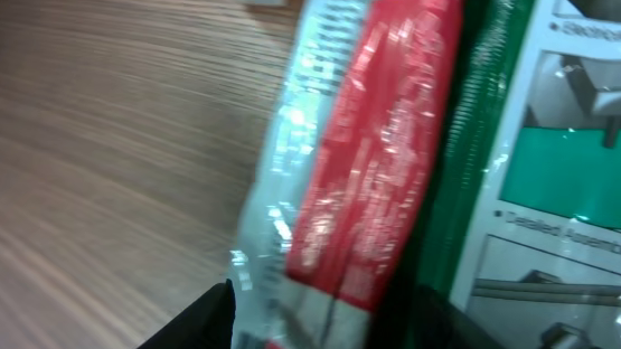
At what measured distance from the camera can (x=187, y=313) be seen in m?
0.076

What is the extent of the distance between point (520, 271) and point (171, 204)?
0.418ft

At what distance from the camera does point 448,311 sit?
75mm

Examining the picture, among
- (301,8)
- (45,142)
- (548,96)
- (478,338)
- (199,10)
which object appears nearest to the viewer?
(478,338)

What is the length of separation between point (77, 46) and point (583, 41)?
0.218 m

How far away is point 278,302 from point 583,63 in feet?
0.325

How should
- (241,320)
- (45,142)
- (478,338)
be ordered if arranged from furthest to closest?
(45,142) → (241,320) → (478,338)

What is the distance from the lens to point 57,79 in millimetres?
194

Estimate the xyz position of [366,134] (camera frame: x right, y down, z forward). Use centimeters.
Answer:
(1.5, -1.1, 9.8)

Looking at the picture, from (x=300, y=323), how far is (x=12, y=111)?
0.213 metres

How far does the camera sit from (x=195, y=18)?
0.520 feet

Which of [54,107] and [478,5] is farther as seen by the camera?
[54,107]

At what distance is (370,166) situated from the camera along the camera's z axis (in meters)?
0.097

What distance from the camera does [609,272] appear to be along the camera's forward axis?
7.8 centimetres

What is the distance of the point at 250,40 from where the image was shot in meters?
0.145

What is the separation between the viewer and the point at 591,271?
7.9 cm

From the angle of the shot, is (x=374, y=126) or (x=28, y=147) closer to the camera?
(x=374, y=126)

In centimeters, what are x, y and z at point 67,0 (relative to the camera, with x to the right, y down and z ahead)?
(-13.2, -9.5, 19.9)

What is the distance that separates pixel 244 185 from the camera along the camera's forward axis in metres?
0.138

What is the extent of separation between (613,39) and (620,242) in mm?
46

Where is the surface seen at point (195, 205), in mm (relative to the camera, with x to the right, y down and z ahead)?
(-46, 12, 147)

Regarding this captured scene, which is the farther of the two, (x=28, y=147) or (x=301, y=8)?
(x=28, y=147)

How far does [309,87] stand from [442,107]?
0.042m
